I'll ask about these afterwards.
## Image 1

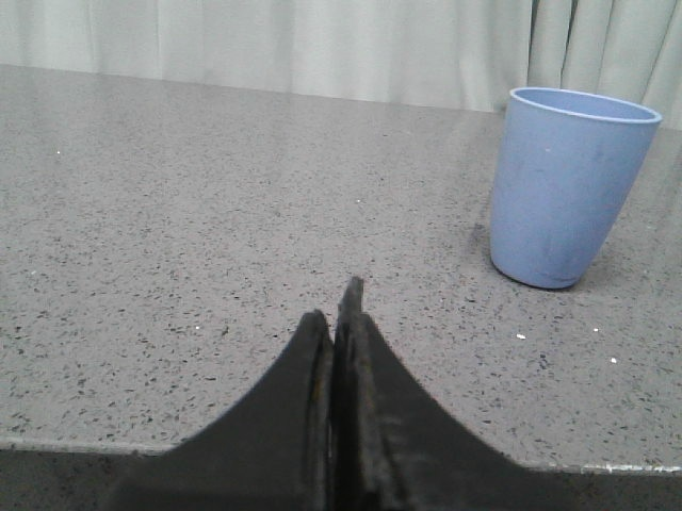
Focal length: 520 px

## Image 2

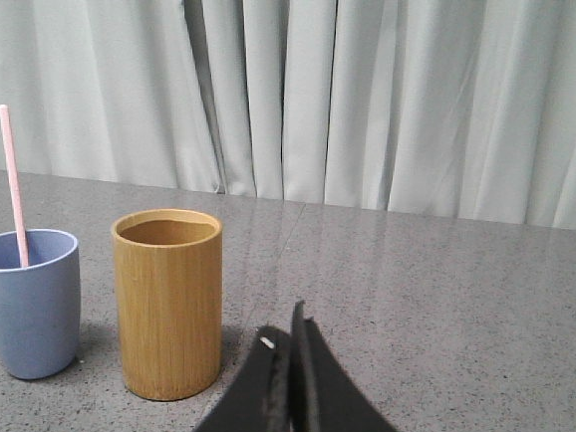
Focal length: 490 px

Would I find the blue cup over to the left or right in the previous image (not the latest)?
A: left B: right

B

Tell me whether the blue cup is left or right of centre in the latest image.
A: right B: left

B

